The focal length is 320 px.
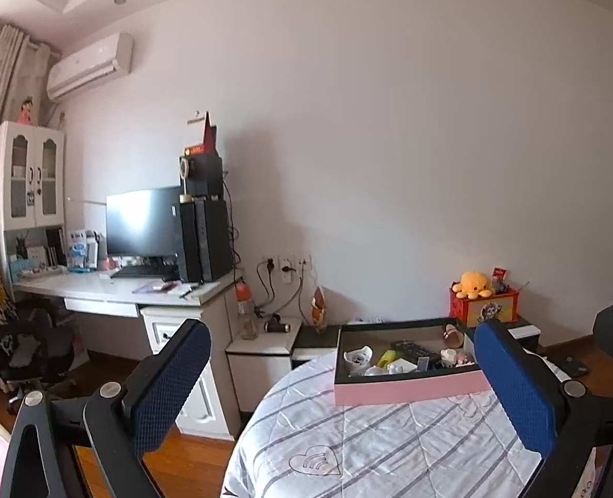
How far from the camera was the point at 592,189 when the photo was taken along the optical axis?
137.5cm

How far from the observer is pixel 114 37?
1.49 meters

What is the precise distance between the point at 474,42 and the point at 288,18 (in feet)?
3.67

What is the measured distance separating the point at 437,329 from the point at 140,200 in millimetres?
1578

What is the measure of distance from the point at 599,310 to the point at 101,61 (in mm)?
3763

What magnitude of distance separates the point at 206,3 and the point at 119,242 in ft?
5.25

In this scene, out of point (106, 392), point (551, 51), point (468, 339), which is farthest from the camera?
point (551, 51)

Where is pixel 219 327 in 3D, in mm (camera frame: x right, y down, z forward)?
(-385, 346, 1339)

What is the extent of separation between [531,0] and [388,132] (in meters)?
1.56

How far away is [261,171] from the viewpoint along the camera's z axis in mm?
1631

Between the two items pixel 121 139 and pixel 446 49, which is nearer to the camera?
pixel 446 49

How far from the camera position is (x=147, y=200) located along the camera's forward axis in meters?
1.57

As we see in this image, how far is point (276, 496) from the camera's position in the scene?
30.7cm

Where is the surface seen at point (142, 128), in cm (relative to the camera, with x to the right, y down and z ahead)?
(-104.8, -72.6, 170.9)

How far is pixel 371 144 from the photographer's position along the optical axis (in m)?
1.54

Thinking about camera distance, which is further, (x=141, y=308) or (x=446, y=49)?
(x=446, y=49)

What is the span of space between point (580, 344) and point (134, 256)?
9.352ft

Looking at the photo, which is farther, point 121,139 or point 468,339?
point 121,139

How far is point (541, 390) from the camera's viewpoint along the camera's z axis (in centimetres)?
6.1

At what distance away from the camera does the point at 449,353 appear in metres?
0.56

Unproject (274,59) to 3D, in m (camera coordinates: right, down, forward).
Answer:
(-0.201, -1.051, 1.558)

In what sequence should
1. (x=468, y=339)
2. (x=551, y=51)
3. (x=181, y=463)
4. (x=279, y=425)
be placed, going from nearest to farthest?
(x=279, y=425) → (x=468, y=339) → (x=181, y=463) → (x=551, y=51)

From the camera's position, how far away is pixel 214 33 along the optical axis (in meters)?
1.58
